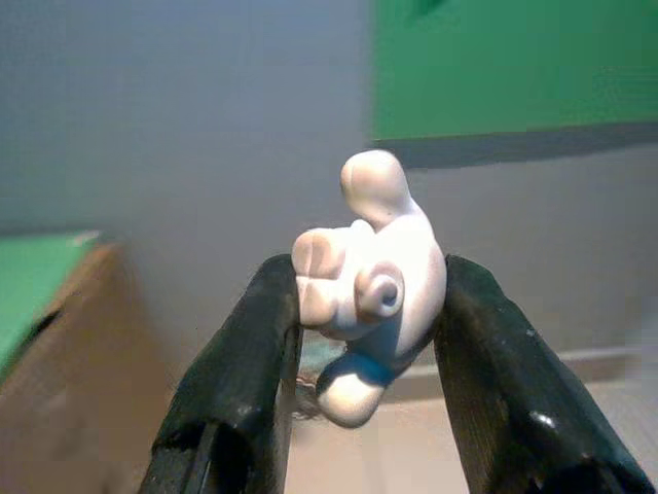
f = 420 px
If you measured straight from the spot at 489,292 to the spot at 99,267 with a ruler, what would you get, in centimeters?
~59.8 cm.
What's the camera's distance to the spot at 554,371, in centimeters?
~6.0 cm.
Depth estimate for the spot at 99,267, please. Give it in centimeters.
~56.9 cm.
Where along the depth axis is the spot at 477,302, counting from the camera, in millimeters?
~77 mm.
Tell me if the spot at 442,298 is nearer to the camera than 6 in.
Yes.
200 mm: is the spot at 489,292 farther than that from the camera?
No.
